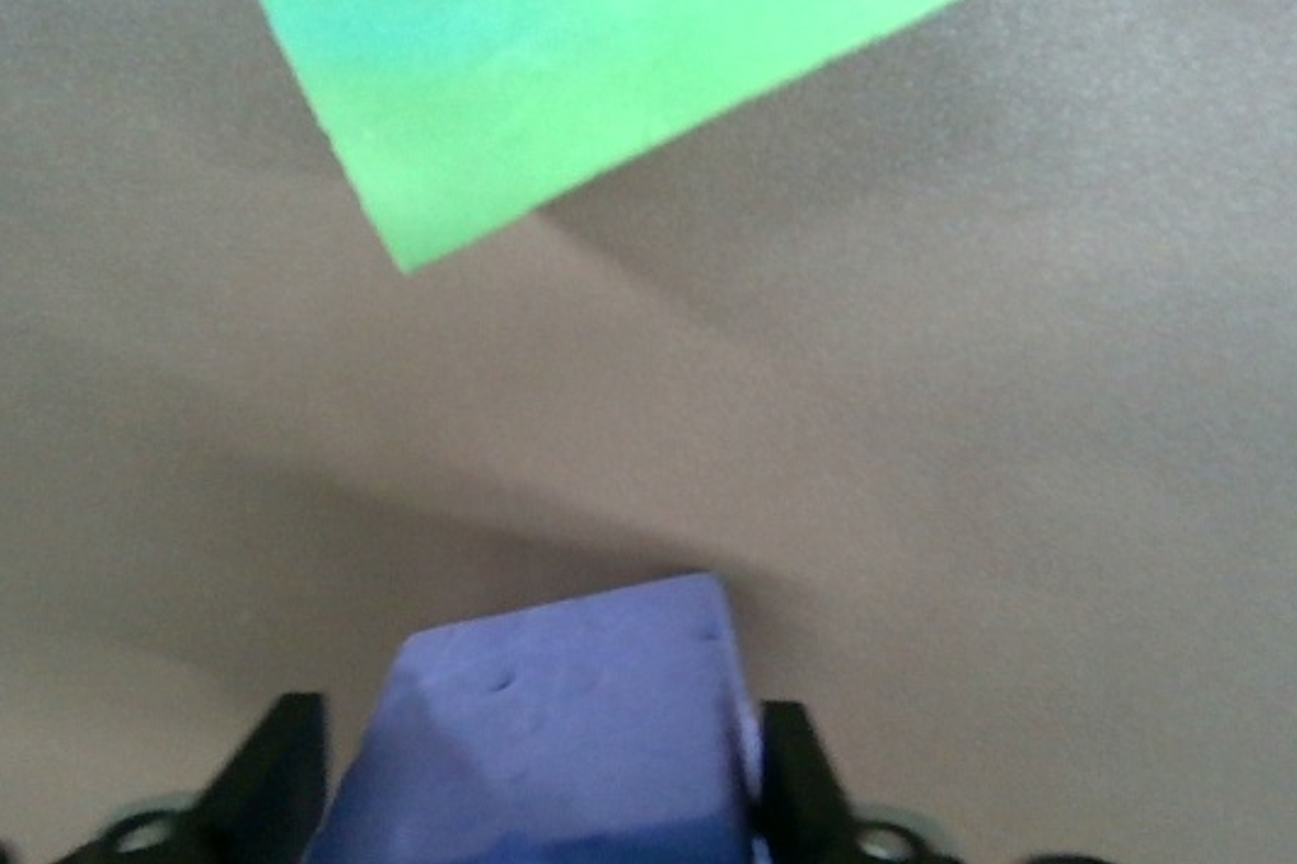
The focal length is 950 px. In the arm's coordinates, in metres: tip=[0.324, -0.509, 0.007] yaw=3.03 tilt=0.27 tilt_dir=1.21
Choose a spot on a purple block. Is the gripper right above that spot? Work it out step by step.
Purple block: at (546, 792)
Where the gripper would land: (553, 704)
Error right in the picture: about 0.006 m
Error up in the picture: about 0.023 m, ignoring height (the point only appears below the landing spot because of the viewpoint)
Picture right, in the arm's axes = (cos(yaw), sin(yaw)) = (cos(3.03), sin(3.03)) = (-0.994, 0.111)
Picture up, in the arm's axes = (-sin(yaw), cos(yaw)) = (-0.111, -0.994)
Move = error right * picture right + error up * picture up = 0.006 * (-0.994, 0.111) + 0.023 * (-0.111, -0.994) = (-0.009, -0.022) m
Goal = tip + move = (0.324, -0.509) + (-0.009, -0.022) = (0.315, -0.531) m
Length of the move = sqrt((-0.009)^2 + (-0.022)^2) = 0.024 m
Lined up (within 0.02 m)? 0.024 >= 0.02, so no
